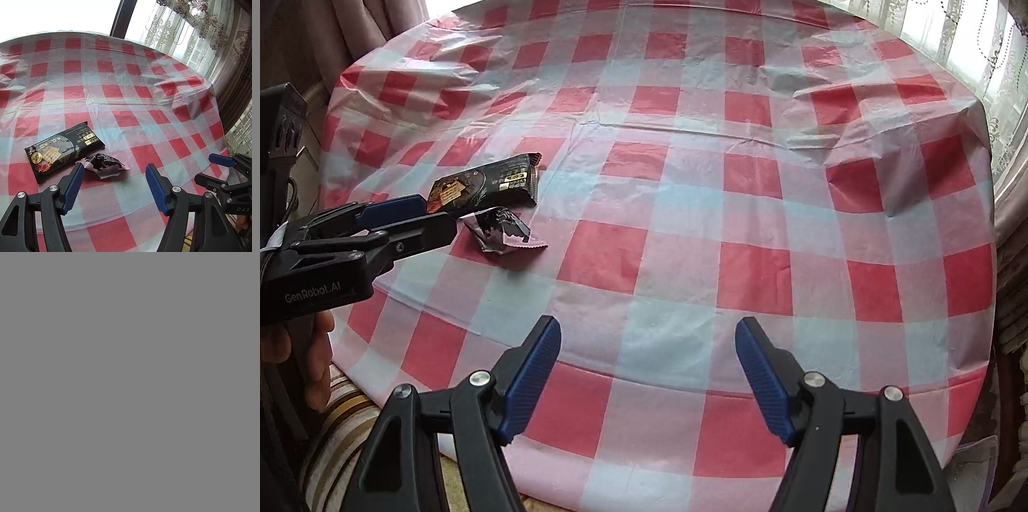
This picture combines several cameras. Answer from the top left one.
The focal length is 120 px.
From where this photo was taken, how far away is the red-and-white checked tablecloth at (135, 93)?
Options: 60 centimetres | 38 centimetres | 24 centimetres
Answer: 38 centimetres
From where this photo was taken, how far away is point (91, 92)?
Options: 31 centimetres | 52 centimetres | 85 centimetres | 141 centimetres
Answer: 31 centimetres
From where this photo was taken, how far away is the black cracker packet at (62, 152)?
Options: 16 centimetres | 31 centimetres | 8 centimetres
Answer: 16 centimetres
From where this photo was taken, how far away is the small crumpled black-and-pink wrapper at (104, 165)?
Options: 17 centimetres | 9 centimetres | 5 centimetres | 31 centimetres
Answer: 17 centimetres
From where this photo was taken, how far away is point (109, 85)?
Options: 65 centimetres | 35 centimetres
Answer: 35 centimetres
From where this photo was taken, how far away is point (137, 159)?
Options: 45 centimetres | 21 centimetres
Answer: 21 centimetres
